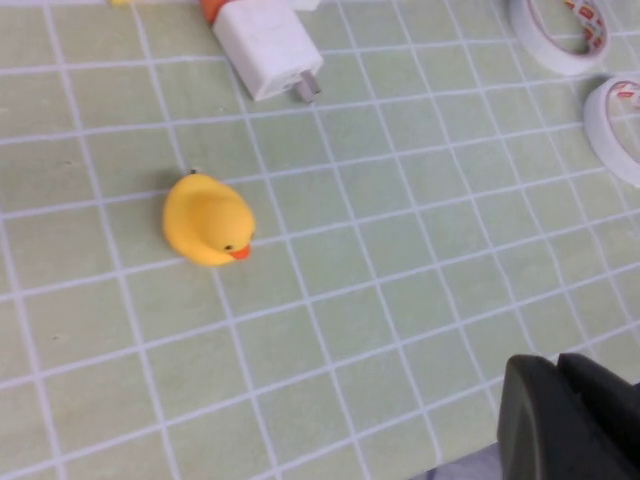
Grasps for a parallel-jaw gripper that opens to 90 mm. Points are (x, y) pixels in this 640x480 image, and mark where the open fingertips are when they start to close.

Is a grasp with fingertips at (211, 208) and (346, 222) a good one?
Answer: No

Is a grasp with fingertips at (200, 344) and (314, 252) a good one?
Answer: No

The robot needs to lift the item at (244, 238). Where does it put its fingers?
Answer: [[146, 188], [265, 260]]

